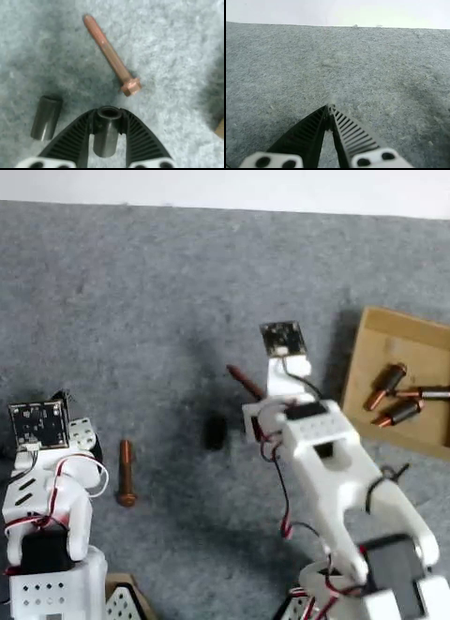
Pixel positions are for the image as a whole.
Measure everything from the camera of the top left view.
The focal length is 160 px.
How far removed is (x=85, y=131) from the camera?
98mm

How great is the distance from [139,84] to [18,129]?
0.365 feet

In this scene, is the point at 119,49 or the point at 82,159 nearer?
the point at 82,159

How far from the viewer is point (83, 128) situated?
0.327 ft

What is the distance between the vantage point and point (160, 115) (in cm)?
12.9

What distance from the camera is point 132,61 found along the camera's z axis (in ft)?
0.42

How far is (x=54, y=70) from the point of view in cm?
13.4

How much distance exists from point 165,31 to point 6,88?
5.63 inches

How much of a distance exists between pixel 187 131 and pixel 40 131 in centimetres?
11.7

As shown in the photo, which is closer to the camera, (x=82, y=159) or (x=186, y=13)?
(x=82, y=159)

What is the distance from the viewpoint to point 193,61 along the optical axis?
0.415 ft

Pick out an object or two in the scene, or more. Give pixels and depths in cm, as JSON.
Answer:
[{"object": "sleeve", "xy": [104, 136], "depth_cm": 10.9}]

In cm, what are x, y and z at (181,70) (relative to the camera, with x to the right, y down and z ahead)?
(5.2, -1.1, 12.7)

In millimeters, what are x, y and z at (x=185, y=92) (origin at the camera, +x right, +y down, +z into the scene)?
(56, 6, 127)

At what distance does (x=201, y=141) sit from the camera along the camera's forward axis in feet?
0.42

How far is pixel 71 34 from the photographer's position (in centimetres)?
13.2

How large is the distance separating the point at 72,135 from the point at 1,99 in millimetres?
89
